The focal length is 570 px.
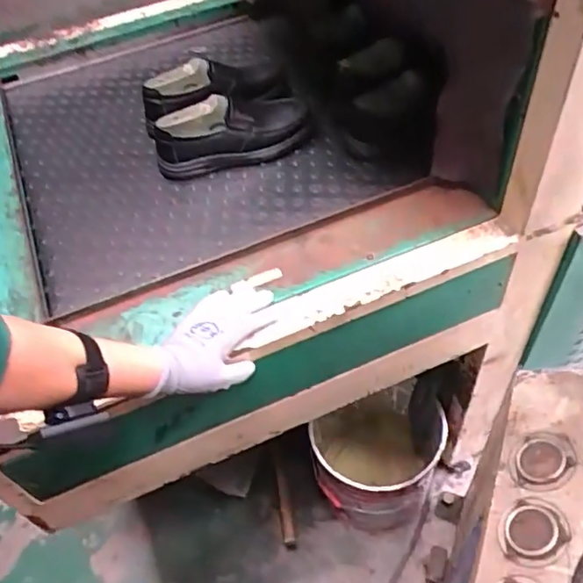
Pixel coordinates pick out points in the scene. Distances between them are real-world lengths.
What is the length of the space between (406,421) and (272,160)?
83.6 cm

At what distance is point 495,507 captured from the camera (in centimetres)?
78.9

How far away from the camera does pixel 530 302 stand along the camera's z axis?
930 millimetres

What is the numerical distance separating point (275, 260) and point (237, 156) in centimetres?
27.0

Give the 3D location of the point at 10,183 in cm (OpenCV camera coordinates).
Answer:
(-49.9, -19.3, 100.7)

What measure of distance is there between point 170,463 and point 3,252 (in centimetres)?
41.3

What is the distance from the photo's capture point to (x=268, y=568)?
1433 mm

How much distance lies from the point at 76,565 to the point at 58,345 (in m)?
1.27

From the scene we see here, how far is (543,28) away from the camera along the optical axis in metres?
0.59

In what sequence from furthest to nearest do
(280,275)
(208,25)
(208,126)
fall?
(208,25)
(208,126)
(280,275)

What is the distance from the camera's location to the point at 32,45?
56.09 inches

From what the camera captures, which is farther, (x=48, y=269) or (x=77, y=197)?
(x=77, y=197)

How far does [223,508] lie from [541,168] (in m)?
1.21

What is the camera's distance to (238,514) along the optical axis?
4.968ft

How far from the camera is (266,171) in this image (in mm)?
986

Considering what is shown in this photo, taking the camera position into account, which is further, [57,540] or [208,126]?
[57,540]

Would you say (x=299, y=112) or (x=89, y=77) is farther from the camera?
(x=89, y=77)

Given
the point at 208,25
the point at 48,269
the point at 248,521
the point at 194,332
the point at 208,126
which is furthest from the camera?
the point at 248,521

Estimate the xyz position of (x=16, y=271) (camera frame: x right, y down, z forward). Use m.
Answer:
(-0.414, -0.030, 0.852)

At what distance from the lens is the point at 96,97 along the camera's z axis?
1234mm

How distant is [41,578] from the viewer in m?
1.48

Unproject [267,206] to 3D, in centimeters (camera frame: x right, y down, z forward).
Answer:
(-3.9, -13.7, 91.6)

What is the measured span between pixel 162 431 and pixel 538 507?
0.52 meters
